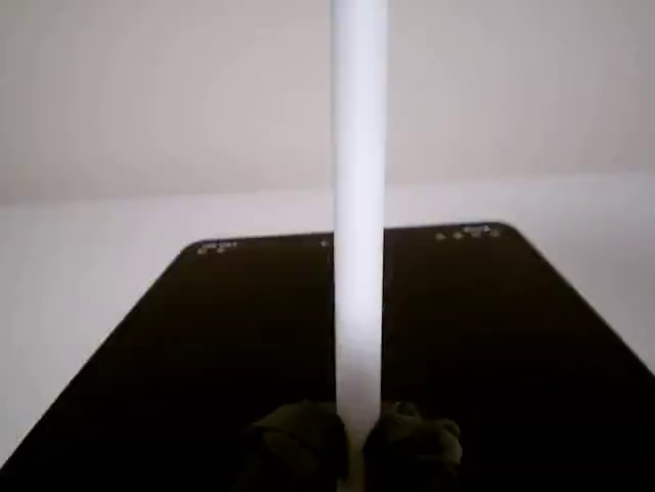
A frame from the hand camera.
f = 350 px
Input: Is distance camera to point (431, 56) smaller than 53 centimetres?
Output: yep
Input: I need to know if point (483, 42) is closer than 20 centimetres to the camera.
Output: nope
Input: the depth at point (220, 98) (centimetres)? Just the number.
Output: 33.6
